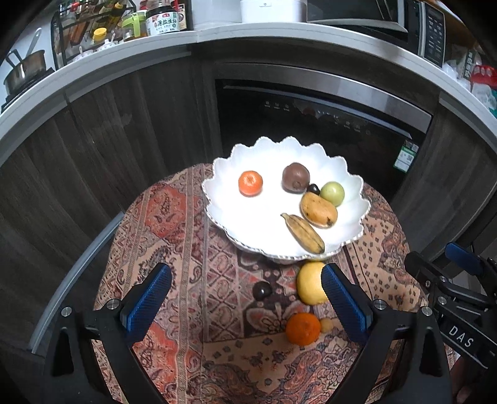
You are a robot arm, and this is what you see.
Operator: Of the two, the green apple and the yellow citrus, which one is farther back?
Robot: In terms of distance to the camera, between the green apple and the yellow citrus the larger belongs to the green apple.
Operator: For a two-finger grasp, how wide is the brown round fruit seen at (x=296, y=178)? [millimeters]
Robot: To fit around the brown round fruit seen at (x=296, y=178), the fingers should spread 54 millimetres.
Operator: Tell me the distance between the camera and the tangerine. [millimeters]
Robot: In camera coordinates, the tangerine has a depth of 351 millimetres.
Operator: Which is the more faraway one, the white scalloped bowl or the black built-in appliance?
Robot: Looking at the white scalloped bowl and the black built-in appliance, the one further back is the black built-in appliance.
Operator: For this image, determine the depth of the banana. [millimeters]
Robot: The range from the camera to the banana is 280 millimetres.
